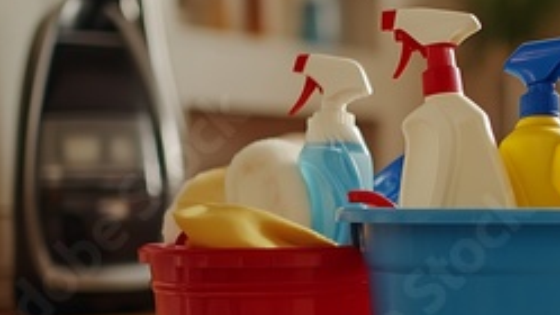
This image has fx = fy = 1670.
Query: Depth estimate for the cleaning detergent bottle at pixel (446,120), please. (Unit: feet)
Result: 4.6
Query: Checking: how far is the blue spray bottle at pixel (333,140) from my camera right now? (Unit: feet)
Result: 4.9
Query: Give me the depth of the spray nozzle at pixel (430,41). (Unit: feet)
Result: 4.7
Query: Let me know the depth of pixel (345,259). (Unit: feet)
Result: 4.7
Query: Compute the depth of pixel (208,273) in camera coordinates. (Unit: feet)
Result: 4.6
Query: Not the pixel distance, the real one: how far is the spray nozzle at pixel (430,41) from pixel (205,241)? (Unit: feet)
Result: 0.8
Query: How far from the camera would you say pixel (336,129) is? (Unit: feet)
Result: 4.9
